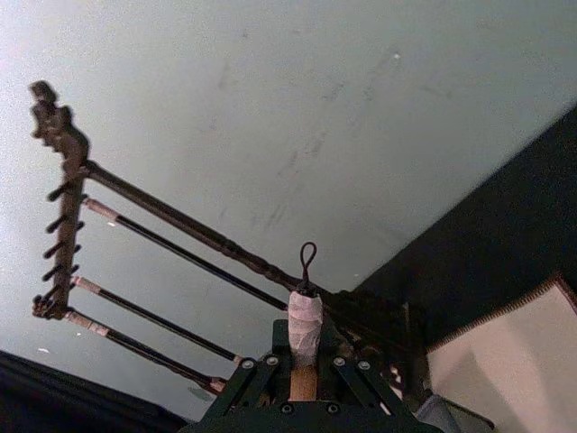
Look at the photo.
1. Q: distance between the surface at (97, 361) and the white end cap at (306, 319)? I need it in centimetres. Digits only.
95.5
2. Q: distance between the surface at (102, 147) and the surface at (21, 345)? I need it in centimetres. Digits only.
78.5
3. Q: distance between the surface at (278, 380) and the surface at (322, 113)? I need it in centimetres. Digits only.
29.1
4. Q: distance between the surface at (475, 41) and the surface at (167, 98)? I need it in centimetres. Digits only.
30.7
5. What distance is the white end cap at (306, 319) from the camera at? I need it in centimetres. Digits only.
13.9
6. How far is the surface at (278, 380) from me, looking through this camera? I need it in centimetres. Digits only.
13.3
